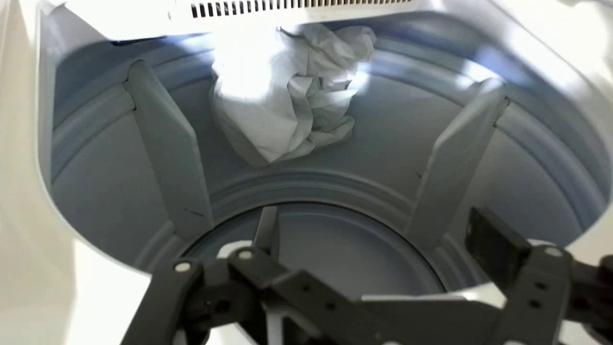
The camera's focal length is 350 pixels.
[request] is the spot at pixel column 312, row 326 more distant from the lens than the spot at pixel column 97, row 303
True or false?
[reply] false
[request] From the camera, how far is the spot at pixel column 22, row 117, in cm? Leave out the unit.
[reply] 24.9
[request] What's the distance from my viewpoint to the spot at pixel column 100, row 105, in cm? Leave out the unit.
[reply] 52.3
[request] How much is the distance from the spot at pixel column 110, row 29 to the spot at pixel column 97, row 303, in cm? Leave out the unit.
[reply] 32.9
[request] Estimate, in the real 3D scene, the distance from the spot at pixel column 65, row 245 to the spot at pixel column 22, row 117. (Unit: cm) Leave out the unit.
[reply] 11.8
